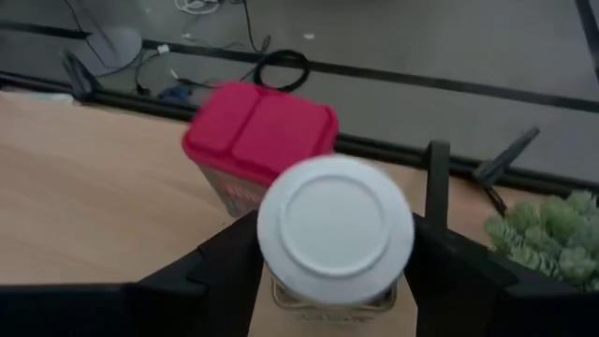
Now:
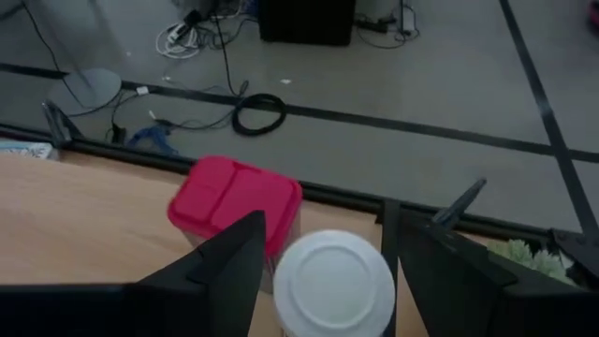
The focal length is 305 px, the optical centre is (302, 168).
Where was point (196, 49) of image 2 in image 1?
[215, 3]
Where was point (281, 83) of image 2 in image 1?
[304, 39]
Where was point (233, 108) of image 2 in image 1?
[255, 65]
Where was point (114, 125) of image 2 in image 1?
[138, 86]
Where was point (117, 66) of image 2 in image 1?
[137, 24]
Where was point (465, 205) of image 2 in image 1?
[512, 158]
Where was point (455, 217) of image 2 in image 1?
[500, 170]
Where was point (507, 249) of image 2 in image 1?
[568, 204]
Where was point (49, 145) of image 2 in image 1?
[70, 96]
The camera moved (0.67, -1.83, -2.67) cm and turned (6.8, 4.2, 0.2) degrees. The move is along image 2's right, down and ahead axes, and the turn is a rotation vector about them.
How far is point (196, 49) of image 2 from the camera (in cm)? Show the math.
In image 1: (215, 3)
Lens distortion: small
Corrected for the turn = (215, 3) rotated by (-6.8, -4.2, -0.2) degrees = (195, 44)
Shift in y = 44 - 49 = -5 px, too small to triangulate
Depth ≈ 200.6 cm
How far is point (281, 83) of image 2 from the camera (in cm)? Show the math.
In image 1: (304, 39)
Lens distortion: small
Corrected for the turn = (304, 39) rotated by (-6.8, -4.2, -0.2) degrees = (282, 80)
Shift in y = 80 - 83 = -3 px, too small to triangulate
Depth ≈ 179.7 cm
